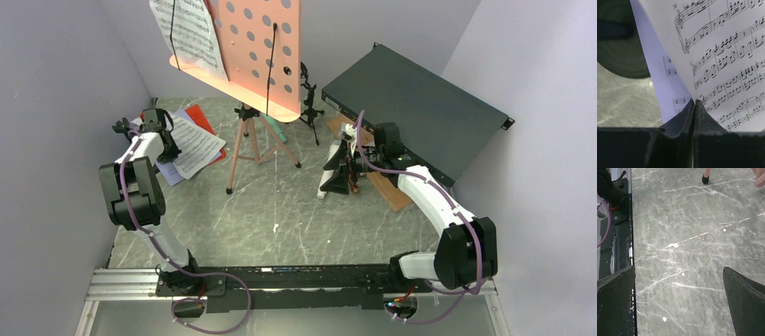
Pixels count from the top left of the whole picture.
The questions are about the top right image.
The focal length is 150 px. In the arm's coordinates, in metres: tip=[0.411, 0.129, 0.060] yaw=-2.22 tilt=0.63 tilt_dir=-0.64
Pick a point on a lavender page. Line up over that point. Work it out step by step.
Lavender page: pixel (666, 84)
Where the gripper would land: (696, 96)
Error right in the picture ≈ -0.038 m
Error up in the picture ≈ 0.009 m
Picture right, in the arm's axes = (cos(yaw), sin(yaw)) = (cos(-2.22), sin(-2.22)) = (-0.605, -0.797)
Picture up, in the arm's axes = (-sin(yaw), cos(yaw)) = (0.797, -0.605)
Move = error right × picture right + error up × picture up = -0.038 × (-0.605, -0.797) + 0.009 × (0.797, -0.605) = (0.030, 0.025) m
Target = tip + move = (0.411, 0.129) + (0.030, 0.025) = (0.441, 0.154) m
Distance to move = √(0.030² + 0.025²) = 0.039 m
Already lined up (within 0.02 m)? 0.039 ≥ 0.02, so no
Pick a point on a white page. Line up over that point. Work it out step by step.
White page: pixel (764, 52)
Where the gripper would land: (696, 96)
Error right in the picture ≈ 0.075 m
Error up in the picture ≈ 0.048 m
Picture right, in the arm's axes = (cos(yaw), sin(yaw)) = (cos(-2.22), sin(-2.22)) = (-0.605, -0.797)
Picture up, in the arm's axes = (-sin(yaw), cos(yaw)) = (0.797, -0.605)
Move = error right × picture right + error up × picture up = 0.075 × (-0.605, -0.797) + 0.048 × (0.797, -0.605) = (-0.007, -0.089) m
Target = tip + move = (0.411, 0.129) + (-0.007, -0.089) = (0.404, 0.040) m
Distance to move = √((-0.007)² + (-0.089)²) = 0.089 m
Already lined up (within 0.02 m)? 0.089 ≥ 0.02, so no
